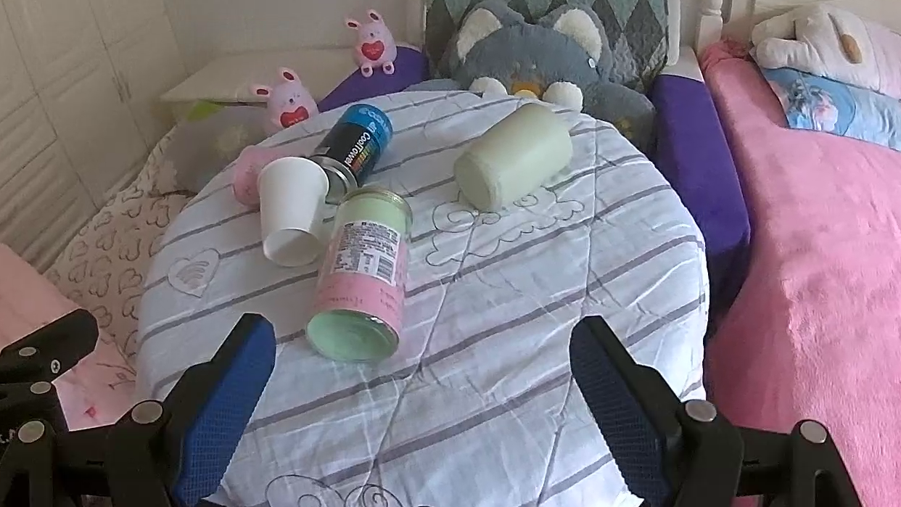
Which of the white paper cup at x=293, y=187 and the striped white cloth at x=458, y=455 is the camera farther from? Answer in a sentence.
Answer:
It would be the white paper cup.
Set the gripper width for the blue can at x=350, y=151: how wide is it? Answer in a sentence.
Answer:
I'd estimate 6.1 cm.
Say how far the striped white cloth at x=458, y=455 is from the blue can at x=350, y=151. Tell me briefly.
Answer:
About 29.8 cm, straight-line.
